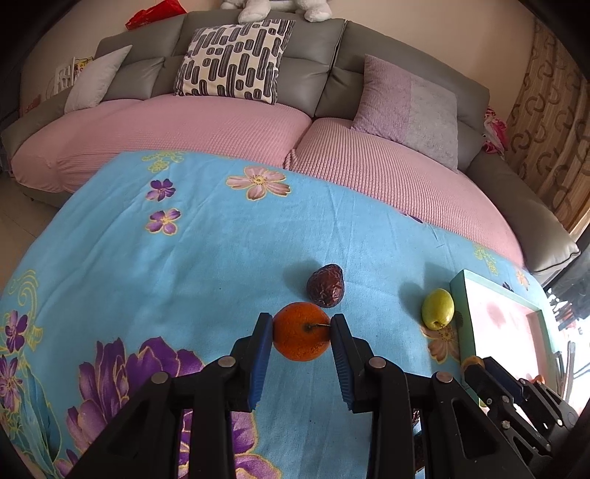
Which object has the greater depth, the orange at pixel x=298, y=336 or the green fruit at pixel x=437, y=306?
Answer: The more distant is the green fruit.
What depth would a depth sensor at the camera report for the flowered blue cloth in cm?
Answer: Approximately 18.7 cm.
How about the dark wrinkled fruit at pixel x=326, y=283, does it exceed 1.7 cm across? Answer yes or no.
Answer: Yes.
